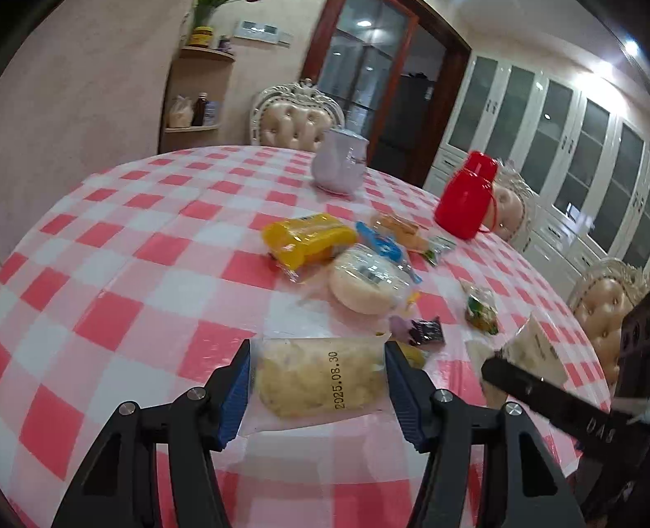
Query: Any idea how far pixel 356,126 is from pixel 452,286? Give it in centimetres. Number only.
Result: 171.4
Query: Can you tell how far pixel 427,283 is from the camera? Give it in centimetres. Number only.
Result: 33.3
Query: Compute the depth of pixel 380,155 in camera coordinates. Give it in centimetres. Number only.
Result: 260.9
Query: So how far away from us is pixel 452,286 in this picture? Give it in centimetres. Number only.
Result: 34.8
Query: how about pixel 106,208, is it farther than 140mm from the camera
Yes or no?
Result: Yes.
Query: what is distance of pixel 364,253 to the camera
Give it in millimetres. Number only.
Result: 253
